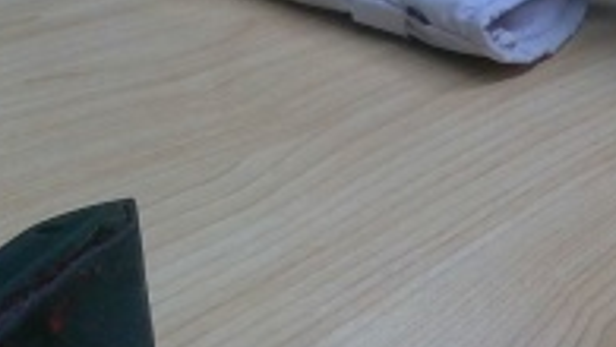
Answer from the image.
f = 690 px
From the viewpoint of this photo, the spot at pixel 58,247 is 8 cm away.
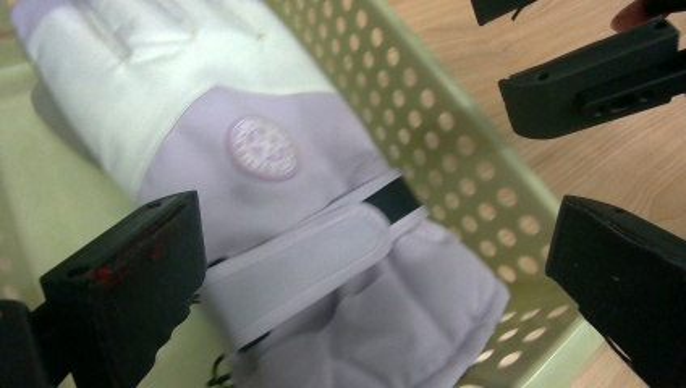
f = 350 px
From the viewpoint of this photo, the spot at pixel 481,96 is 28 cm away.
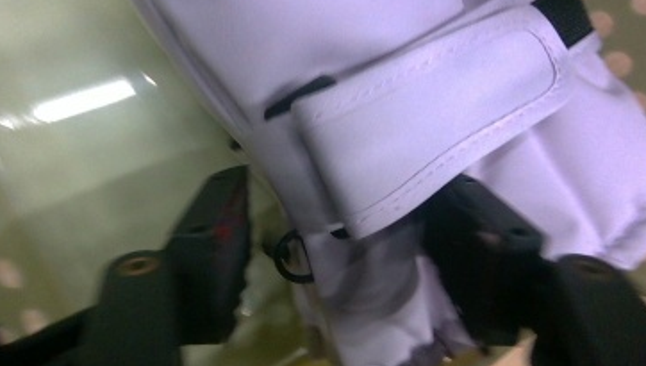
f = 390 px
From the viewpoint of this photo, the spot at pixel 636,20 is 12 cm away.
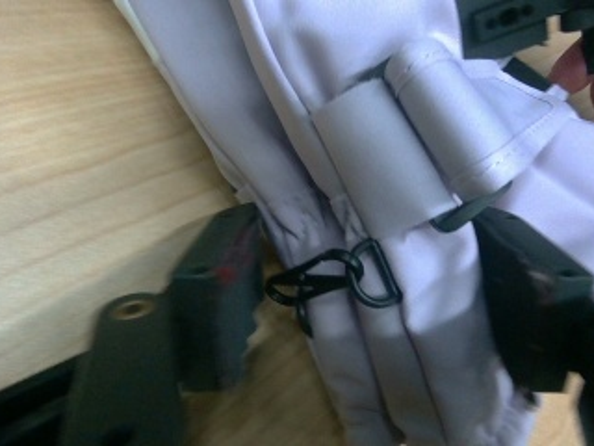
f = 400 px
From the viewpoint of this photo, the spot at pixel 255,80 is 9 cm away.
